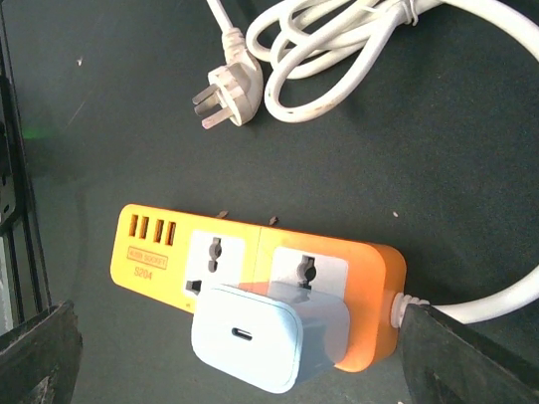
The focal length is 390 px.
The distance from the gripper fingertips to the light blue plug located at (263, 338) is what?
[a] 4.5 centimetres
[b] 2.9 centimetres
[b]
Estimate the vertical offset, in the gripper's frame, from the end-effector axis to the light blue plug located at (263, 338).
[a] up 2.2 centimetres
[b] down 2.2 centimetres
[b]
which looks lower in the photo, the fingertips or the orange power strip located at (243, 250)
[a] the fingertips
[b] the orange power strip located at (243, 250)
[a]
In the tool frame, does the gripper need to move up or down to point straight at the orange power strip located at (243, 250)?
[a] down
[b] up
[a]
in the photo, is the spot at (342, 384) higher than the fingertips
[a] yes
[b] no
[b]
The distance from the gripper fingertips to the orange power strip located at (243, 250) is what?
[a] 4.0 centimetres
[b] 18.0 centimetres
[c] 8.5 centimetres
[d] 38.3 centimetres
[c]
